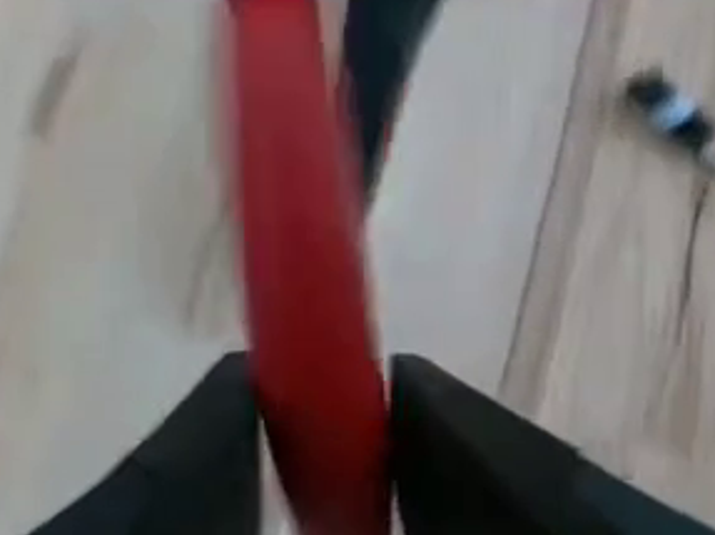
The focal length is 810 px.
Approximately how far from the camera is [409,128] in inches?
13.51

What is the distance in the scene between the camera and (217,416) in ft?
0.270

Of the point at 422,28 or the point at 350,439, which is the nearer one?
the point at 350,439

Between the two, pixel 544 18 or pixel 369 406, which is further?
pixel 544 18

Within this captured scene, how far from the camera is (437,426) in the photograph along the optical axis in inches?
3.39

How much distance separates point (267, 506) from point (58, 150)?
15.9 centimetres

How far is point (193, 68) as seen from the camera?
1.062ft

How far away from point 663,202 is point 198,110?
0.204 metres

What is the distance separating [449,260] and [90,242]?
0.472 ft

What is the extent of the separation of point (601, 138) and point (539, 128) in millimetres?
29

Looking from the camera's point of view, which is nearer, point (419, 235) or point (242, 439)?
point (242, 439)

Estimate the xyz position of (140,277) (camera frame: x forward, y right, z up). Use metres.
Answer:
(0.302, -0.084, -0.004)

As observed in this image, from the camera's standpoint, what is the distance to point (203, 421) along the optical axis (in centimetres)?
8.1

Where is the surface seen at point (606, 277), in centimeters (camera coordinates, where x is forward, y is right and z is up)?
(35.2, 10.2, -0.4)

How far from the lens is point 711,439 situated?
0.349 m

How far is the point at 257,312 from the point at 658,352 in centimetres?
29.6

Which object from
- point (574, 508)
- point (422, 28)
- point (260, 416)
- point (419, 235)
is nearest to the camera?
point (574, 508)

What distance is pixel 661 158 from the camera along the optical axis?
0.370m

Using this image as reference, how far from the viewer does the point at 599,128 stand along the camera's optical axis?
1.199 ft

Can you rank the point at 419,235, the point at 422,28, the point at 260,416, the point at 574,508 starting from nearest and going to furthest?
the point at 574,508
the point at 260,416
the point at 422,28
the point at 419,235

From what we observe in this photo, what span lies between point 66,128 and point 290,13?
237 mm

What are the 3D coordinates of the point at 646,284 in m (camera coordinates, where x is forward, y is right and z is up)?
(0.356, 0.120, -0.007)

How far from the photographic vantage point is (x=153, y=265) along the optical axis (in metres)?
0.304
